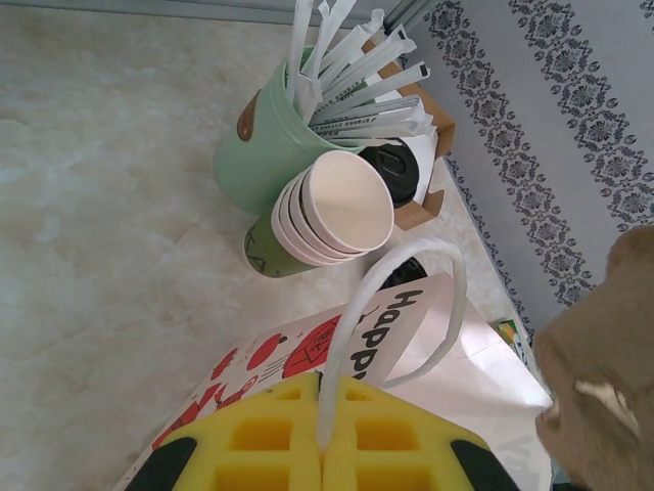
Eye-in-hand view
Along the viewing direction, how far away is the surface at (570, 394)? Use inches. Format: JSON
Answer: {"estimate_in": 4.8}
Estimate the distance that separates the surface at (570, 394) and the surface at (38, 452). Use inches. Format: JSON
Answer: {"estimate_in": 13.7}
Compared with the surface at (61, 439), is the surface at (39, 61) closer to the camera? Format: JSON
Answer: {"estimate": false}
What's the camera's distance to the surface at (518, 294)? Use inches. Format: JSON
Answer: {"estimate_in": 30.2}
